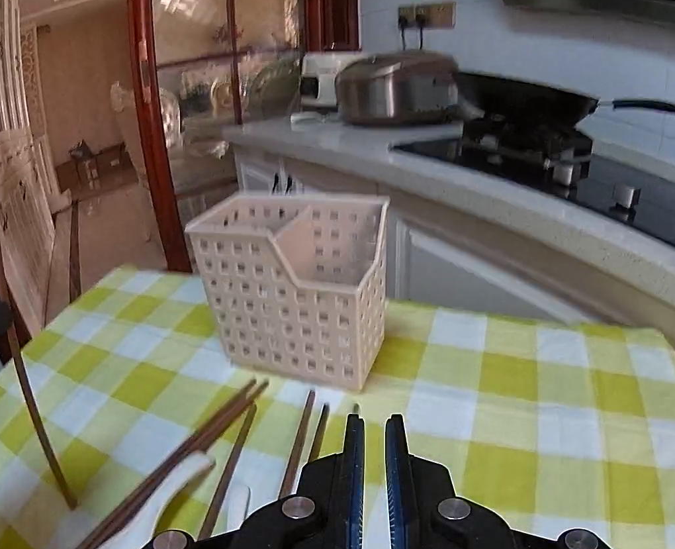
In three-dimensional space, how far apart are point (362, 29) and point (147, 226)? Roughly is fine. 232 cm
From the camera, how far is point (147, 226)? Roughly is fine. 301 cm
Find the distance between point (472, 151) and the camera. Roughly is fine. 75 cm
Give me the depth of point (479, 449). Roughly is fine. 28 cm
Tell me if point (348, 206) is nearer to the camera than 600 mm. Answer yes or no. yes
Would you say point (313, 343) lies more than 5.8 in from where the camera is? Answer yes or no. yes
